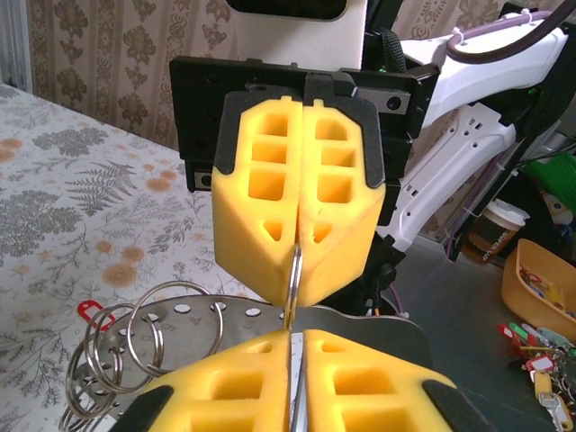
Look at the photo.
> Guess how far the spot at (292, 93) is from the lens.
roughly 12.5 cm
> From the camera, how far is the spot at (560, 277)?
roughly 79.2 cm
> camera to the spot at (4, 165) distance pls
roughly 53.0 cm
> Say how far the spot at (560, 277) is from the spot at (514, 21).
roughly 69.5 cm
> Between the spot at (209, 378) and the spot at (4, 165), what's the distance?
roughly 63.5 cm
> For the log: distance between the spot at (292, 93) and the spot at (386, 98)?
roughly 4.5 cm
